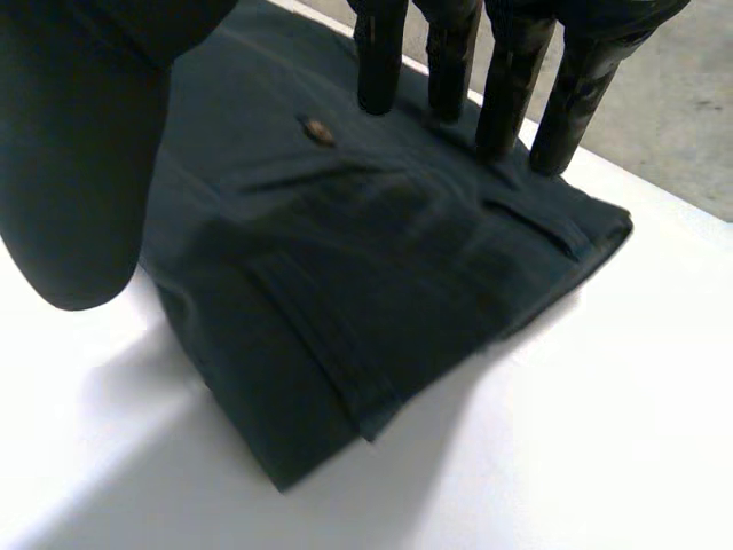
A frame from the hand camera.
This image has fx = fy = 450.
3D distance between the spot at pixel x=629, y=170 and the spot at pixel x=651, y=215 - 100 millimeters
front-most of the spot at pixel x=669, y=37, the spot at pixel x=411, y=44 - The spot at pixel x=669, y=37
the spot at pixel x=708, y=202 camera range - 593 millimeters
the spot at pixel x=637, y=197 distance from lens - 573 millimeters
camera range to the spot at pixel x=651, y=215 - 551 millimeters
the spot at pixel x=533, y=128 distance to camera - 633 millimeters
